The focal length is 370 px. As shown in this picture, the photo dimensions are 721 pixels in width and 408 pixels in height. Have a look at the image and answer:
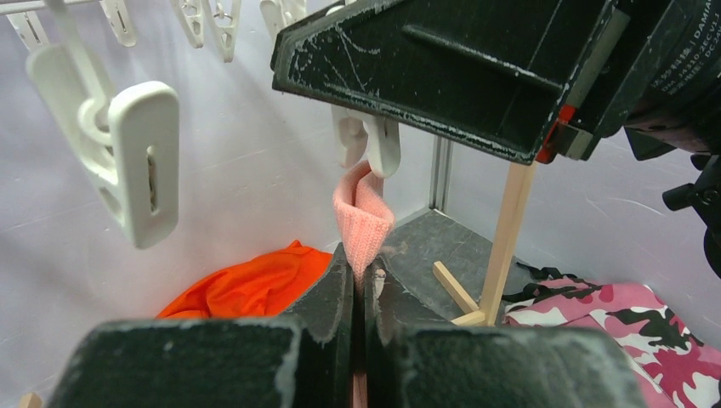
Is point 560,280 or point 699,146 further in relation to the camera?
point 560,280

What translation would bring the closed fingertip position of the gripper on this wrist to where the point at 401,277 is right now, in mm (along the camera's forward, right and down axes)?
(486, 63, 106)

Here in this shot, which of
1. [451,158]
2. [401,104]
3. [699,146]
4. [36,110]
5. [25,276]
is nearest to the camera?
[401,104]

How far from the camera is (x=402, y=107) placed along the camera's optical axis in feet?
0.36

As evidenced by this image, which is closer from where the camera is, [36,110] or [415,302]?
[415,302]

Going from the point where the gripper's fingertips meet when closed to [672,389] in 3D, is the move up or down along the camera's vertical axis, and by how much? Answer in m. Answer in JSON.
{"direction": "down", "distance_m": 0.192}

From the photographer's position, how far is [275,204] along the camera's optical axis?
0.59 meters

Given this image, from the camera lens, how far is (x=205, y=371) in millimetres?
31

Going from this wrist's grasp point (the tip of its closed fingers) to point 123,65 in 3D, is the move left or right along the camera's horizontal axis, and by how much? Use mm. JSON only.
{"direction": "left", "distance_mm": 261}

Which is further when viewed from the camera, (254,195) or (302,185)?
(302,185)

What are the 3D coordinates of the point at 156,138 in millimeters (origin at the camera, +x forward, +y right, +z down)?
(85, -49, -16)

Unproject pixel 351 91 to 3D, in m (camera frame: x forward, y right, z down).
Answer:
(0.104, -0.004, -0.032)

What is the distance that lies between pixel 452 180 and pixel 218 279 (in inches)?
19.67

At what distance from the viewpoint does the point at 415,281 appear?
0.63 meters

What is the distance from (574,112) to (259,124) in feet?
1.51

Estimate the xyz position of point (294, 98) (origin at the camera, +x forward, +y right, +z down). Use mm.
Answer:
(530, -103, -155)

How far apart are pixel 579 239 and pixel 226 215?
0.56m

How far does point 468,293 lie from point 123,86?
0.55m

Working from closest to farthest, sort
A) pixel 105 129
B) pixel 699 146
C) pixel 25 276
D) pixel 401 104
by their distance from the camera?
pixel 105 129, pixel 401 104, pixel 699 146, pixel 25 276

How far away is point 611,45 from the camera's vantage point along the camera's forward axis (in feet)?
0.35

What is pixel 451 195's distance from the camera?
2.649 feet

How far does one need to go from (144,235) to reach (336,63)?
0.231 ft

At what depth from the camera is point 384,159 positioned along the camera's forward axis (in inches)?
4.73

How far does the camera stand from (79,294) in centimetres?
46.2

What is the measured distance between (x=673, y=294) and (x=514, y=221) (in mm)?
311

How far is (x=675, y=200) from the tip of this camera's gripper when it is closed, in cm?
14.5

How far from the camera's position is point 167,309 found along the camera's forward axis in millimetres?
530
